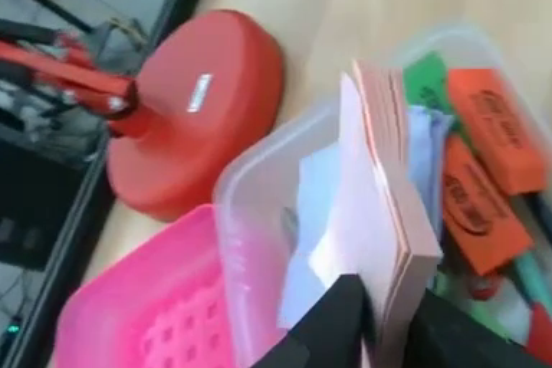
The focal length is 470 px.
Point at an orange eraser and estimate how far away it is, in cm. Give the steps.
Location: (495, 121)
Edges: (468, 70), (530, 190)
Span in pixels = √((530 - 468)² + (190 - 70)²) = 135 px
Physical span ≈ 4.7 cm
Distance from the camera = focal length × physical span / span in pixels = 470 × 4.7 / 135 = 16.4 cm
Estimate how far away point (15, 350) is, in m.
0.324
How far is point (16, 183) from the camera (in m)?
1.970
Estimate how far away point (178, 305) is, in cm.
25.2
